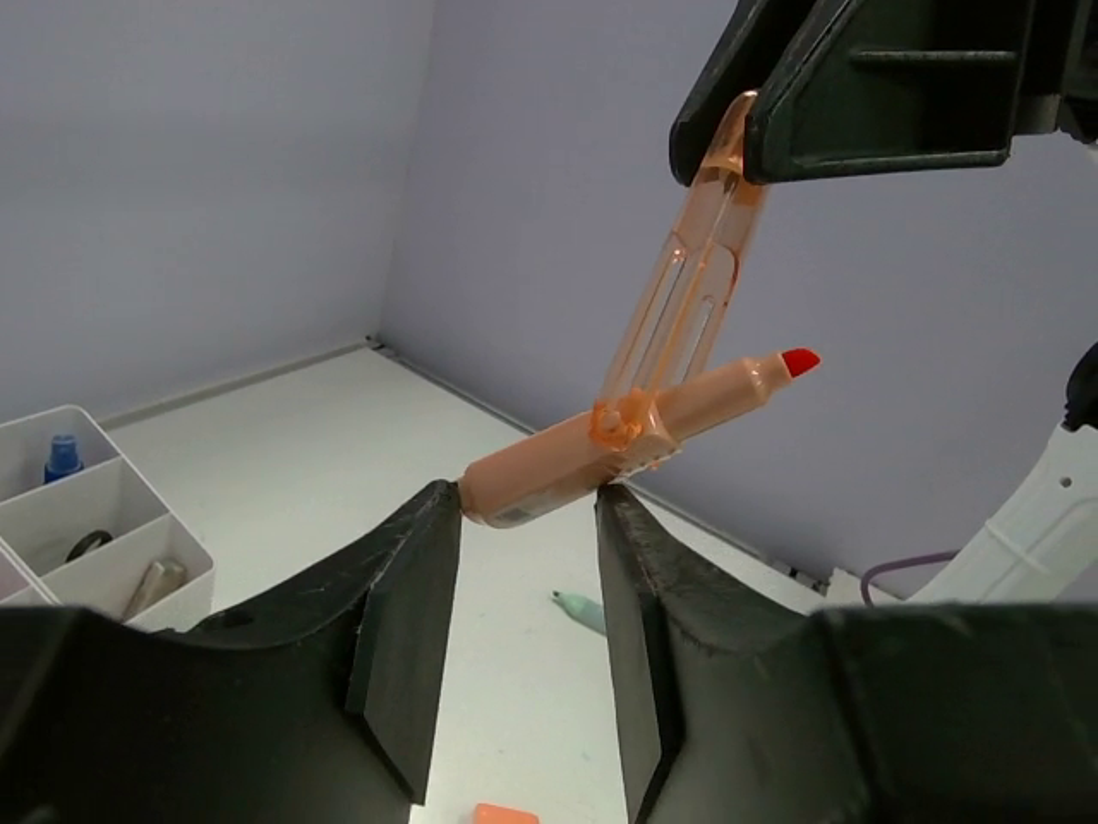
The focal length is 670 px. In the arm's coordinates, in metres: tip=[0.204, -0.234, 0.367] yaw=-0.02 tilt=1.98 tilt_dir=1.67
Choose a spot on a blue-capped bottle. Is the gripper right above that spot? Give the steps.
Blue-capped bottle: pixel (62, 464)
Spot straight below the gripper: (527, 494)
Gap right in the picture: about -0.278 m
Gap up in the picture: about 0.264 m
Picture right, in the arm's axes = (cos(yaw), sin(yaw)) = (cos(-0.02), sin(-0.02)) = (1.000, -0.020)
Picture up, in the arm's axes = (-sin(yaw), cos(yaw)) = (0.020, 1.000)
Move = gap right * picture right + gap up * picture up = -0.278 * (1.000, -0.020) + 0.264 * (0.020, 1.000) = (-0.273, 0.270) m
New position = tip + move = (0.204, -0.234) + (-0.273, 0.270) = (-0.069, 0.036) m
Length of the move = sqrt((-0.273)^2 + 0.270^2) = 0.384 m
Lined up (within 0.02 m)? 0.384 >= 0.02, so no
